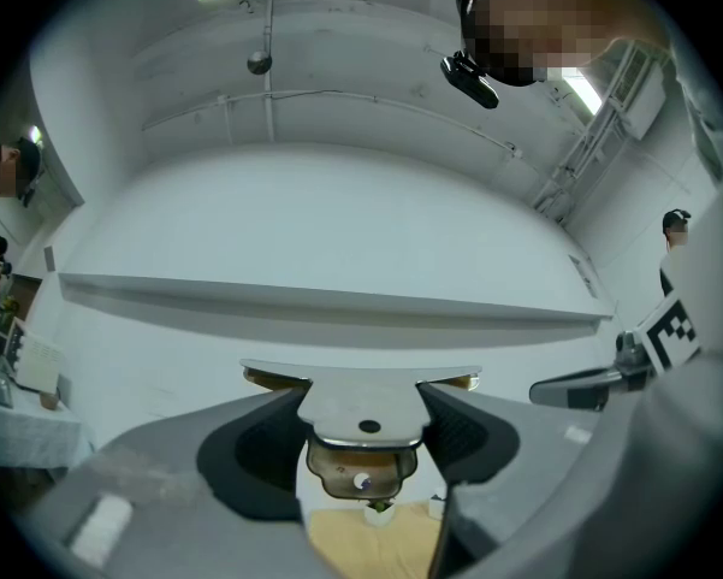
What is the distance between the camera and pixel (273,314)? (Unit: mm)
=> The depth is 673 mm.
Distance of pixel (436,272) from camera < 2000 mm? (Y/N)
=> Y
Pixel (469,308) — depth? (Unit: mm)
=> Somewhere near 727 mm.
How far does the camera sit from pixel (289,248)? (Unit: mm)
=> I'd estimate 659 mm.
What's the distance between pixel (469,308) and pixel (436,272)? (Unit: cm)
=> The distance is about 22.5 cm.
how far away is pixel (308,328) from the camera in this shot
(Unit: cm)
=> Roughly 67.4 cm.
